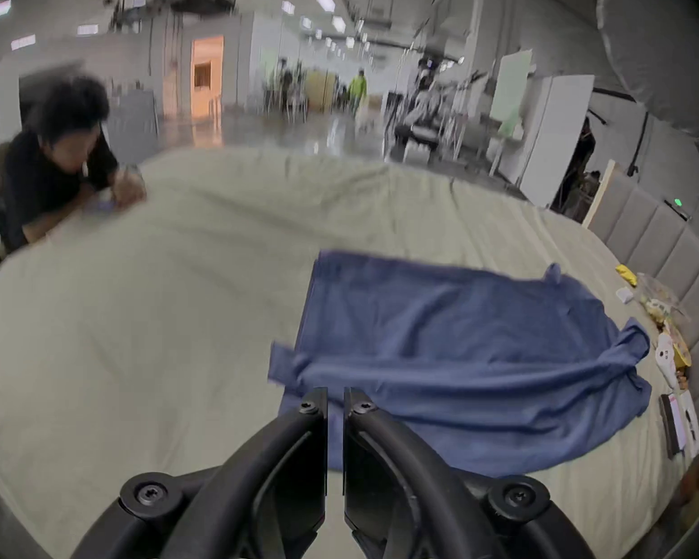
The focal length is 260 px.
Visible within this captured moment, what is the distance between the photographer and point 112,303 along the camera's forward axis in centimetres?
24.3

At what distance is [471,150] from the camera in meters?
4.416

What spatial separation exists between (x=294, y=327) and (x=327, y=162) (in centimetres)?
65.5

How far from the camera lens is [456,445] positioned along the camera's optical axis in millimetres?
200

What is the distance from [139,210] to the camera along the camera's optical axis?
42.3 cm

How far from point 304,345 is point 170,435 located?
6.43 inches

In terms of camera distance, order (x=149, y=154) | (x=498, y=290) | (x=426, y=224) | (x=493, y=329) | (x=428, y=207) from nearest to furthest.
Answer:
(x=493, y=329), (x=498, y=290), (x=426, y=224), (x=428, y=207), (x=149, y=154)

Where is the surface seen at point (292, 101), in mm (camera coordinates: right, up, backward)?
(-1168, 3800, -4519)

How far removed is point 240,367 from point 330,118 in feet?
20.455

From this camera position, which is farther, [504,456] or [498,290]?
[498,290]

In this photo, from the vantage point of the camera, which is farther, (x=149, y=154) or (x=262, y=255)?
(x=149, y=154)

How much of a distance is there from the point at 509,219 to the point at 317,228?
601 mm

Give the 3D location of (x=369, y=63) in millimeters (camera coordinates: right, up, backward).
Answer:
(578, 5284, -4808)

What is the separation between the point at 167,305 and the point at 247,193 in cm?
34.3

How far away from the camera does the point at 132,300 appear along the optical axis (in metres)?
0.255

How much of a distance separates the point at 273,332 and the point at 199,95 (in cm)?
766.0

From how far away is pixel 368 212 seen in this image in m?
0.523

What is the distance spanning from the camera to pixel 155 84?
3924 millimetres

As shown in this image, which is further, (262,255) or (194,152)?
(194,152)

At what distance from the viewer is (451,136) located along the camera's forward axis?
377.3 cm

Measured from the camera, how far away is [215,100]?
4.848 meters

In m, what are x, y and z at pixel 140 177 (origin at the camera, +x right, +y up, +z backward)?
(-0.564, 0.280, -0.506)

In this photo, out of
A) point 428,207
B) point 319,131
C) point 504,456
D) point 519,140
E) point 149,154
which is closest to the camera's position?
point 504,456
